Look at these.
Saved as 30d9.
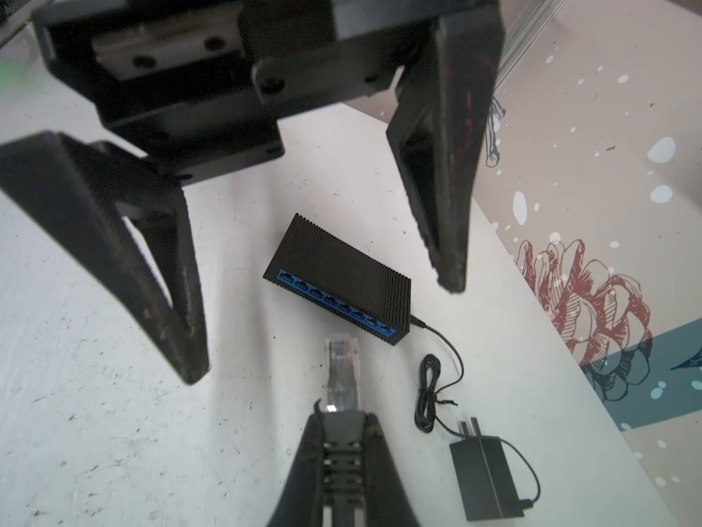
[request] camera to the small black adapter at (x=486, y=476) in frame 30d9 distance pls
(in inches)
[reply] 8.8
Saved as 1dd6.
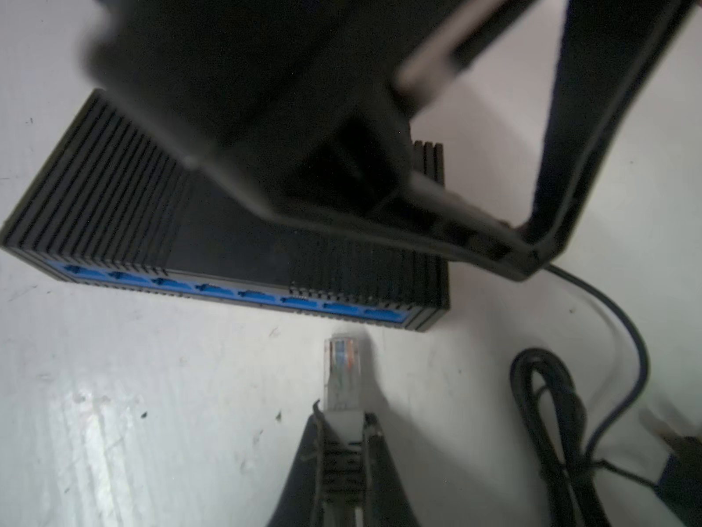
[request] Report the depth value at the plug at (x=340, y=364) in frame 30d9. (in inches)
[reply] 3.8
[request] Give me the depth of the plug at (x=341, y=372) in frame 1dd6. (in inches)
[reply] 3.7
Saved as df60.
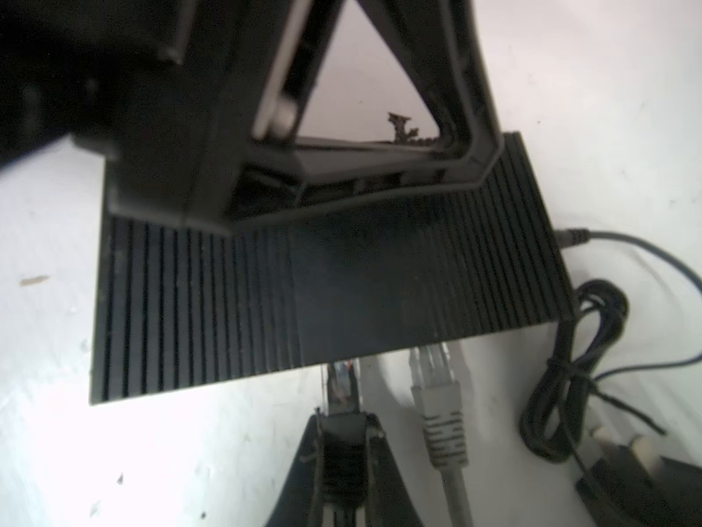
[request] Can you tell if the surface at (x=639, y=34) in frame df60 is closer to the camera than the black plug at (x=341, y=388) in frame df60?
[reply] no
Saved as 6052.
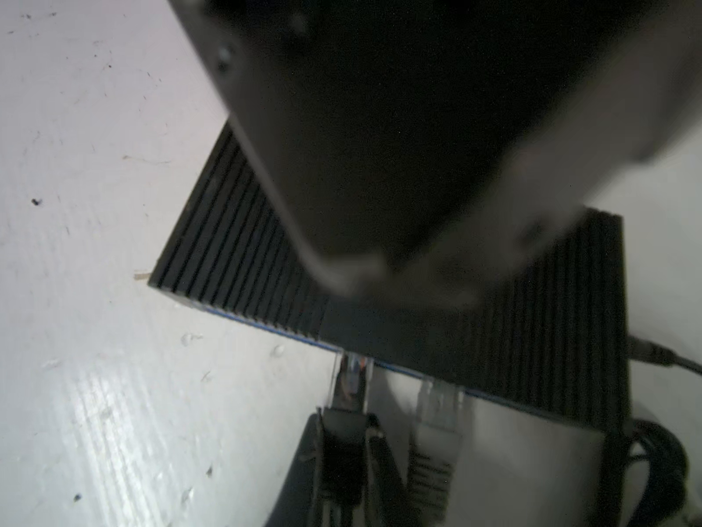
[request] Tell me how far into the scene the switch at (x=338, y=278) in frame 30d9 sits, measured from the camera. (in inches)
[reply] 10.7
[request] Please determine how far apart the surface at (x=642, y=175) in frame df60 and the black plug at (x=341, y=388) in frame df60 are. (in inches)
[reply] 7.2
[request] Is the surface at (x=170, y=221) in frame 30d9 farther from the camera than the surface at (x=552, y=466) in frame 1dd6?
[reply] yes
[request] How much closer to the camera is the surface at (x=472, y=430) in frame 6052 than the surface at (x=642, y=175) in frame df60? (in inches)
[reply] 2.0
